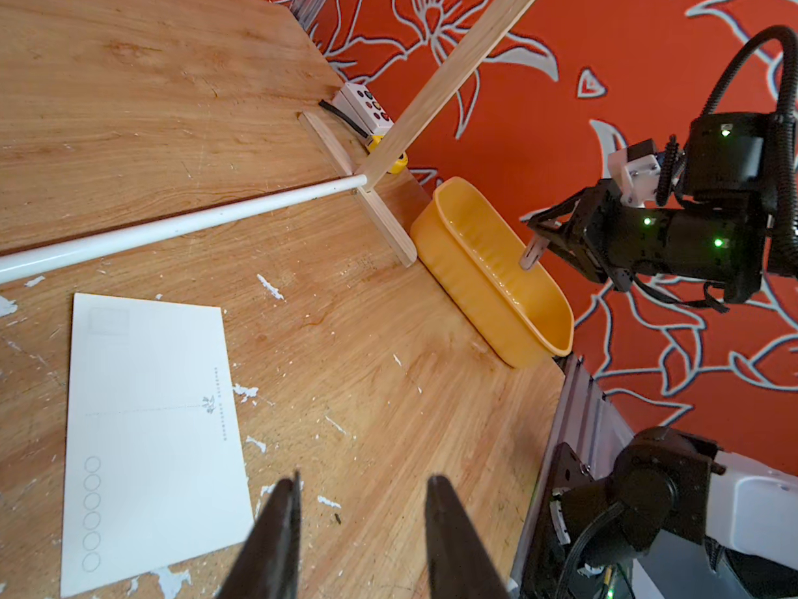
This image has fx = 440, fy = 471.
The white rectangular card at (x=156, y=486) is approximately 9.4 cm in width.
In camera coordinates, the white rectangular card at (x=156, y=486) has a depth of 23.5 cm.
